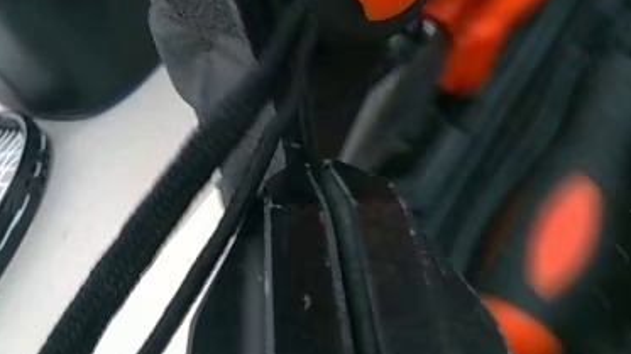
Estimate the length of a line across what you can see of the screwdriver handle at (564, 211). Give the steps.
Real size ≈ 2.2 cm
Edge pixels: (520, 197), (615, 227)
Size in the image = √((615 - 520)² + (227 - 197)²) = 100 px
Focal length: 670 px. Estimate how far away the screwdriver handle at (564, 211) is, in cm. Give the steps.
Depth = focal length × real size / size in the image = 670 × 2.2 / 100 = 14.7 cm
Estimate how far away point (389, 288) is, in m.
0.065
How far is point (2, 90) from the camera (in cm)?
45.8
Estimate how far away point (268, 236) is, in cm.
7.1
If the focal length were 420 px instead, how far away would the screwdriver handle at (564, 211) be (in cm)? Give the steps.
Depth = focal length × real size / size in the image = 420 × 2.2 / 100 = 9.2 cm
